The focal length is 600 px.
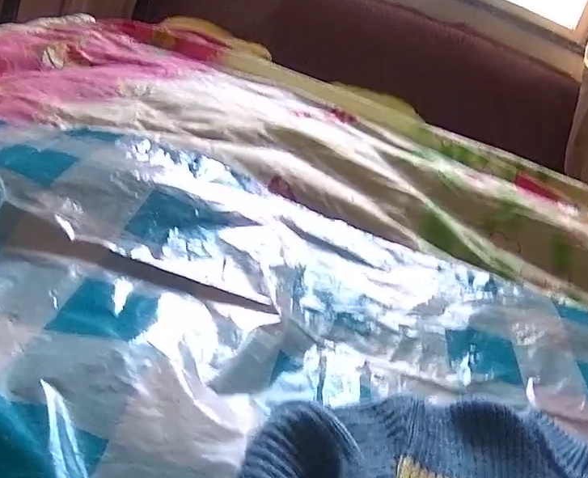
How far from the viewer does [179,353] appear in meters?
0.266

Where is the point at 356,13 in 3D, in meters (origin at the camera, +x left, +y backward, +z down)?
(-0.198, -2.022, -0.803)

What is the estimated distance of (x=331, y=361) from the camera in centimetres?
32.0

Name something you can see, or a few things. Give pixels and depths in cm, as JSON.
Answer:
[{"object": "checked plastic sheet", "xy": [135, 310], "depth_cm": 29.1}]

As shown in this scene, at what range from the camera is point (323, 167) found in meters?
0.613

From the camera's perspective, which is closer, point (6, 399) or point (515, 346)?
point (6, 399)

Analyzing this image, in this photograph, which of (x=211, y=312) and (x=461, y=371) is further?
(x=461, y=371)

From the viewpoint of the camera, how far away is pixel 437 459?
0.821 ft

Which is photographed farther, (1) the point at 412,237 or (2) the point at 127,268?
(1) the point at 412,237

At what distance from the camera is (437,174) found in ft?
2.253

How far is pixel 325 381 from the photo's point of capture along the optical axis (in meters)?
0.299

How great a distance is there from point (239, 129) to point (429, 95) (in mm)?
1545

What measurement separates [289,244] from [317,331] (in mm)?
91

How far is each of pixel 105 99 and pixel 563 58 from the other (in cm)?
188.6

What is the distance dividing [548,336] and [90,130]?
15.83 inches

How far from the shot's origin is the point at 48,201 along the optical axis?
337 mm

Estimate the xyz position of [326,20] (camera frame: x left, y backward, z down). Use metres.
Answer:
(-0.096, -2.033, -0.775)

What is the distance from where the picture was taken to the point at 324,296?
38.4 cm
